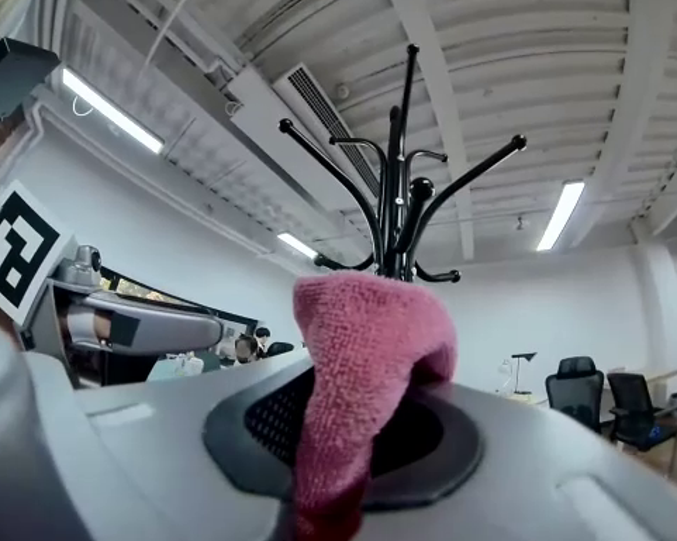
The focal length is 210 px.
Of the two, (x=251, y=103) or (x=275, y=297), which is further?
(x=275, y=297)

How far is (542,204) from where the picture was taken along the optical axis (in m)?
1.883

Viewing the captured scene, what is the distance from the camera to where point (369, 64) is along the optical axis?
41.32 inches

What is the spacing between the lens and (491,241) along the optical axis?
9.222ft

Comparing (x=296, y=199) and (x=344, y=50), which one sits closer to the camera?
(x=344, y=50)

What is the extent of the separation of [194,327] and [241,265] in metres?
3.811

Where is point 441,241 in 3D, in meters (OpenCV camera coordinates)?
(1.633, -0.438, 3.152)

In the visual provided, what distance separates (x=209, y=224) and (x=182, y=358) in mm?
1987

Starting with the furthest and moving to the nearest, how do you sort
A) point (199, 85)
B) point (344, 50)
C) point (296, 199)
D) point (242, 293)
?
point (242, 293)
point (296, 199)
point (199, 85)
point (344, 50)

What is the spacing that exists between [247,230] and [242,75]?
2.509 m

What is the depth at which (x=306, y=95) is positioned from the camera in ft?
3.636

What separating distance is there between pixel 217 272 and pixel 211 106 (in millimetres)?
2561

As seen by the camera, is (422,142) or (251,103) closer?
(251,103)

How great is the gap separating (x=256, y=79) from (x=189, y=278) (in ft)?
9.532

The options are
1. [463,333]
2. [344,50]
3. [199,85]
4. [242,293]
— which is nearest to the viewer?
[344,50]

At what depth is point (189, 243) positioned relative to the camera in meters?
2.874

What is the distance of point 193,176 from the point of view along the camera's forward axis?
8.362 ft

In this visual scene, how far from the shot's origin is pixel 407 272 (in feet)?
0.832

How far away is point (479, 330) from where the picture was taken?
260.5 centimetres

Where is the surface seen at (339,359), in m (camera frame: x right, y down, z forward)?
(0.000, 0.031, 0.073)

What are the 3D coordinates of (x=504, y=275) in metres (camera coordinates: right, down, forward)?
(2.382, 0.124, 2.600)

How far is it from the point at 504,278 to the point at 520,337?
0.852 metres

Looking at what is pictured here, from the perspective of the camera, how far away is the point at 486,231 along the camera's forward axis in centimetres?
266.6
